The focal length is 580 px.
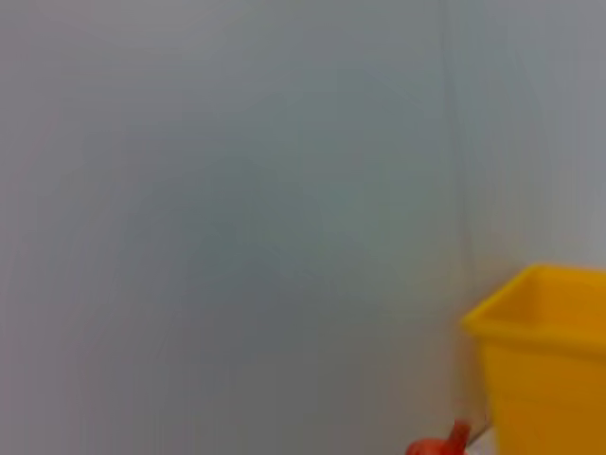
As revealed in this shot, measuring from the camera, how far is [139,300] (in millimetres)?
280

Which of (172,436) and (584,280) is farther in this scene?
(584,280)

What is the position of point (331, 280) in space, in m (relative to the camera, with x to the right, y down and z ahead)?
(0.022, 0.032, 0.367)

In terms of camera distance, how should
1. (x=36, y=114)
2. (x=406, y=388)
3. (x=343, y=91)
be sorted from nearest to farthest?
(x=36, y=114), (x=343, y=91), (x=406, y=388)

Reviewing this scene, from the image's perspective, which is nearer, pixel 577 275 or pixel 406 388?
pixel 406 388

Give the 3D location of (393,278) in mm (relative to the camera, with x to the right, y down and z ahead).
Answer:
(69, 34, 409)

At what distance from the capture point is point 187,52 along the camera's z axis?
0.284 m

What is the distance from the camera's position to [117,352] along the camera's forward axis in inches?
10.86

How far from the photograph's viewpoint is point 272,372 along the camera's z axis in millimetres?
340

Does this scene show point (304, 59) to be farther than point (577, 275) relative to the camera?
No

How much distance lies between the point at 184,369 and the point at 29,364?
7.6 centimetres

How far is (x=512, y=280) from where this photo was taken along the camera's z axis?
509mm

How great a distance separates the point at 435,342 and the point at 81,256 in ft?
0.949

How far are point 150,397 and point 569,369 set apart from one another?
0.894 ft

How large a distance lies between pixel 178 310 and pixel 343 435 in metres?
0.161

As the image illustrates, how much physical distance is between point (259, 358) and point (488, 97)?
0.293 m

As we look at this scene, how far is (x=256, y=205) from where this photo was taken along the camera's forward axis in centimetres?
32.1

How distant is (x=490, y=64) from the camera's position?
18.69 inches

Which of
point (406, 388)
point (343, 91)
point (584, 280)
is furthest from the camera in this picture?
point (584, 280)

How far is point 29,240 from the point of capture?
246 mm

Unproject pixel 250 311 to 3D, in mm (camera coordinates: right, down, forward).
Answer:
(-26, 46, 325)

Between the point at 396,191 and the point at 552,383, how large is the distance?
0.170 m

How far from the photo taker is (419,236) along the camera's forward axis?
16.79 inches
